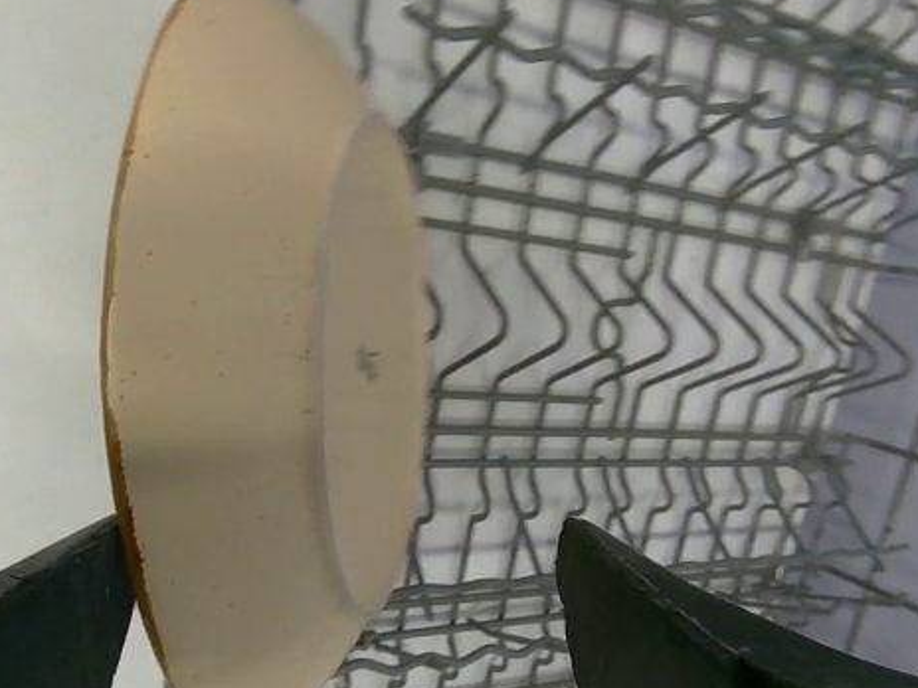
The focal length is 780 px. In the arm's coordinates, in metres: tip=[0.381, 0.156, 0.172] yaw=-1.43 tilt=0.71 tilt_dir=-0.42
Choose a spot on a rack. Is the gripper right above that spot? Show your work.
Rack: at (655, 364)
Spot straight below the gripper: (338, 529)
Error right in the picture ≈ 0.232 m
Error up in the picture ≈ -0.015 m, after correcting for the viewing angle (in raw pixels, the point is above the landing spot)
Picture right, in the arm's axes = (cos(yaw), sin(yaw)) = (cos(-1.43), sin(-1.43)) = (0.140, -0.990)
Picture up, in the arm's axes = (-sin(yaw), cos(yaw)) = (0.990, 0.140)
Move = error right × picture right + error up × picture up = 0.232 × (0.140, -0.990) + (-0.015) × (0.990, 0.140) = (0.018, -0.232) m
New position = tip + move = (0.381, 0.156) + (0.018, -0.232) = (0.399, -0.076) m
Distance to move = √(0.018² + (-0.232)²) = 0.233 m
Lined up (within 0.02 m)? 0.233 ≥ 0.02, so no
